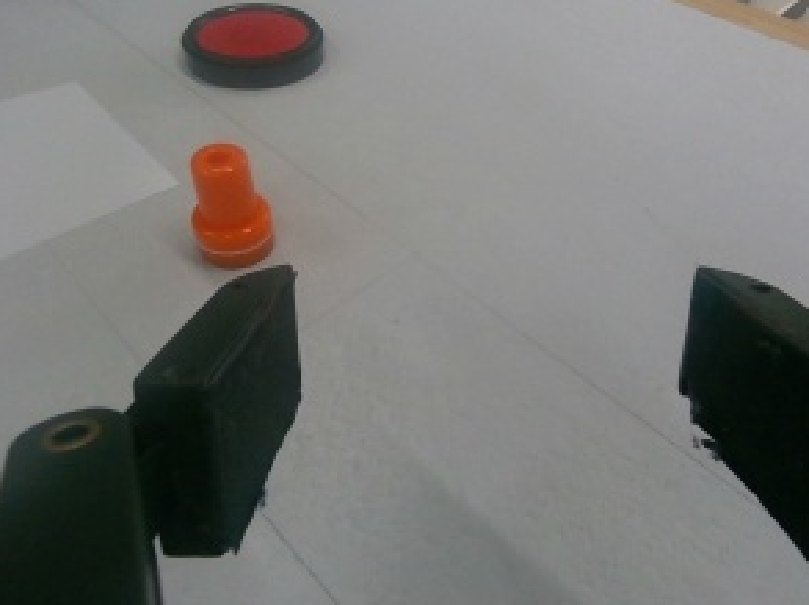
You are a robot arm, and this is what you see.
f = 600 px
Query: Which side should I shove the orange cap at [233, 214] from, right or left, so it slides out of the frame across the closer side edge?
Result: Right.
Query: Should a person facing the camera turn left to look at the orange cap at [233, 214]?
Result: No.
